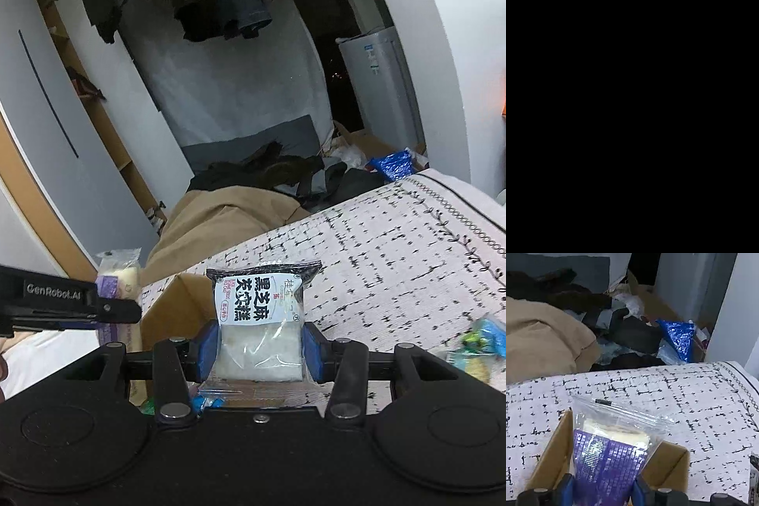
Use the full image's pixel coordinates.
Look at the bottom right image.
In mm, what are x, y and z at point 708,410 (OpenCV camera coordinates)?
(149, 57, 488)

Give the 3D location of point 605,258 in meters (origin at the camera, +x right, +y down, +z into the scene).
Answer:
(-0.186, -0.951, 1.823)

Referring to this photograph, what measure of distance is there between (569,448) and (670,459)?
0.14m

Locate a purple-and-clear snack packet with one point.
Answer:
(606, 464)

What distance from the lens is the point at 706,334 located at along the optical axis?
1293mm

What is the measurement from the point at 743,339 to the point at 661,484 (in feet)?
2.63

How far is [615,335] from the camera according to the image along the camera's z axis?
57.21 inches

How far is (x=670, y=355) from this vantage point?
1.30m

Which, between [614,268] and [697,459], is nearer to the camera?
[697,459]

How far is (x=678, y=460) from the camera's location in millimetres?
305

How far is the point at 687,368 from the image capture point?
57.6 centimetres

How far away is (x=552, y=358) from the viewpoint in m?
0.65

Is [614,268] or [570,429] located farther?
[614,268]

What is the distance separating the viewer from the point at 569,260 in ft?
5.63

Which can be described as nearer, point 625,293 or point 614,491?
point 614,491

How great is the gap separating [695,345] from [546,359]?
2.660ft

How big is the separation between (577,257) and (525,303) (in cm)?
109.7

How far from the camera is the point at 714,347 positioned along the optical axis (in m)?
1.12
